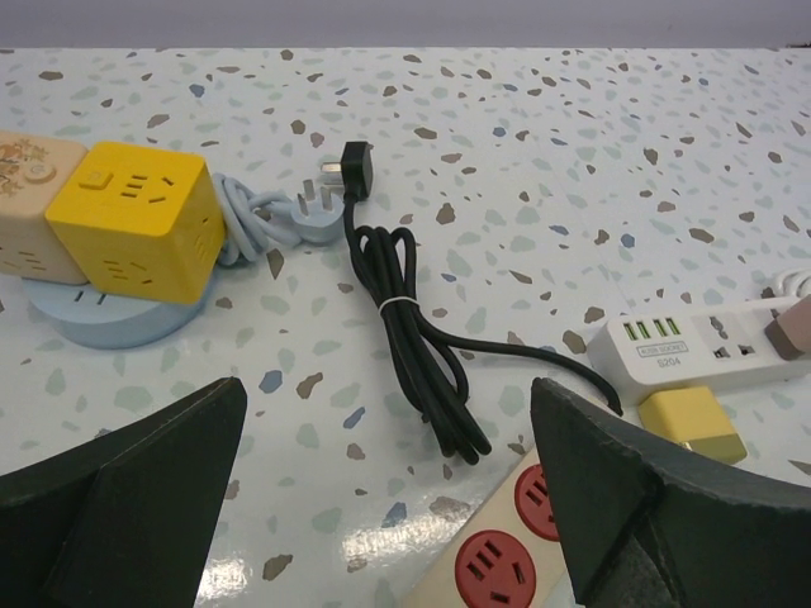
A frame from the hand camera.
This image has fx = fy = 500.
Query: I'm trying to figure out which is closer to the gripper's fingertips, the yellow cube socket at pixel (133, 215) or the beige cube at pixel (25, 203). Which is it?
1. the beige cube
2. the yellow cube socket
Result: 2
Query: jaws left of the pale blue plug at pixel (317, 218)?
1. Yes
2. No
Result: 2
